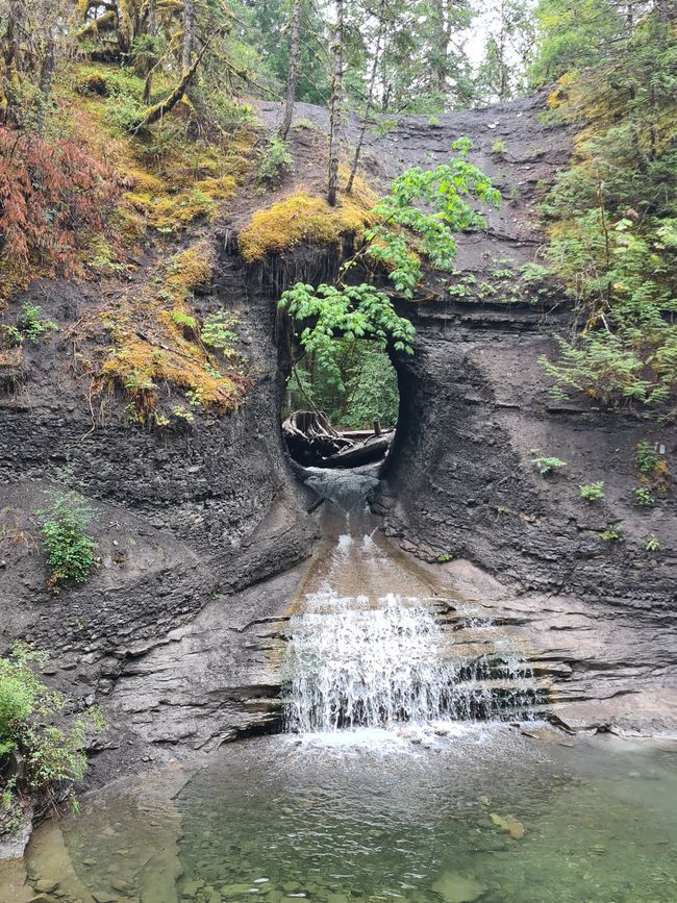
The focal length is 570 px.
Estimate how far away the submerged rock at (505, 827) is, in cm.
561.3
